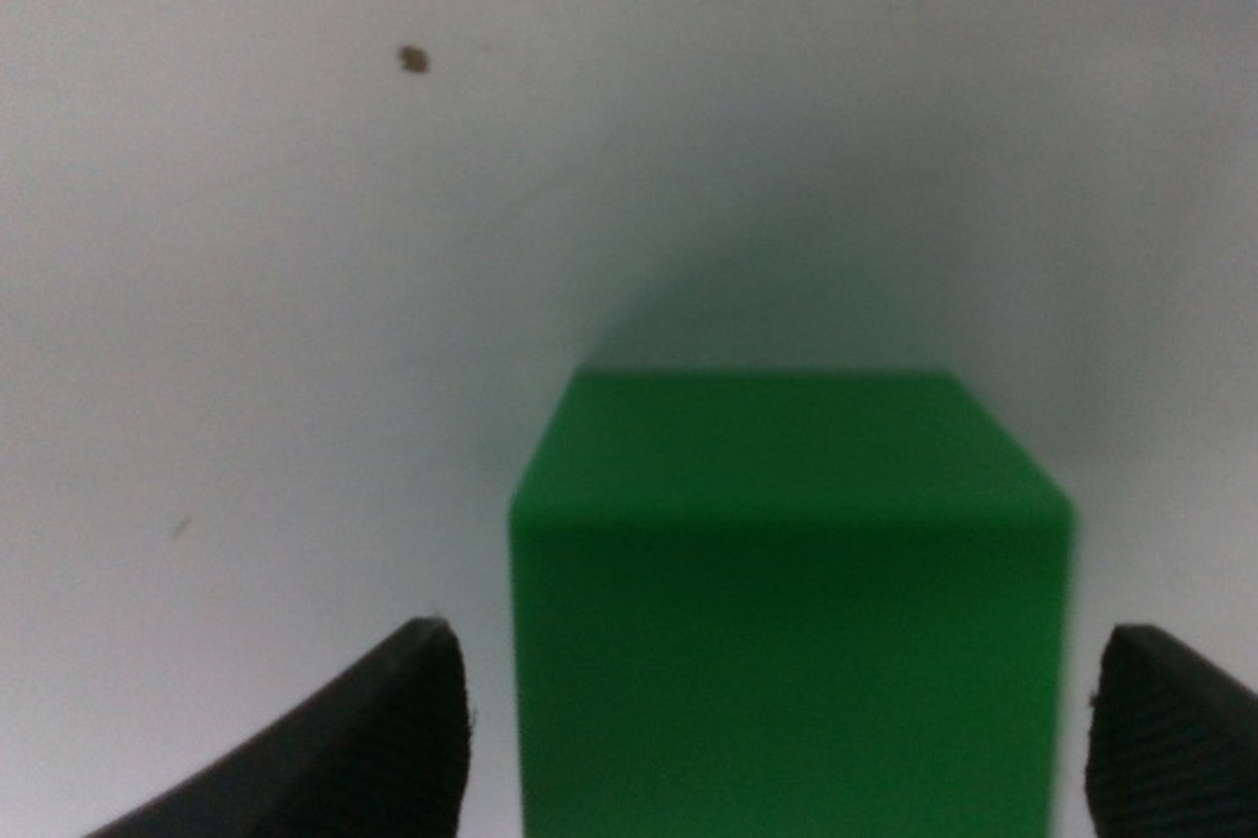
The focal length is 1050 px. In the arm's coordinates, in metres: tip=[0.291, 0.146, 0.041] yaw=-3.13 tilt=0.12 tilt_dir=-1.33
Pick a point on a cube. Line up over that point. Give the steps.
Cube: pixel (790, 611)
Spot straight below the gripper: (783, 697)
Error right in the image ≈ 0.000 m
Error up in the image ≈ 0.014 m
Image right, in the arm's axes = (cos(yaw), sin(yaw)) = (cos(-3.13), sin(-3.13)) = (-1.000, -0.012)
Image up, in the arm's axes = (-sin(yaw), cos(yaw)) = (0.012, -1.000)
Move = error right × image right + error up × image up = 0.000 × (-1.000, -0.012) + 0.014 × (0.012, -1.000) = (0.000, -0.014) m
Goal = tip + move = (0.291, 0.146) + (0.000, -0.014) = (0.291, 0.132) m
Distance to move = √(0.000² + (-0.014)²) = 0.014 m
Lined up already (within 0.02 m)? 0.014 < 0.02, so yes
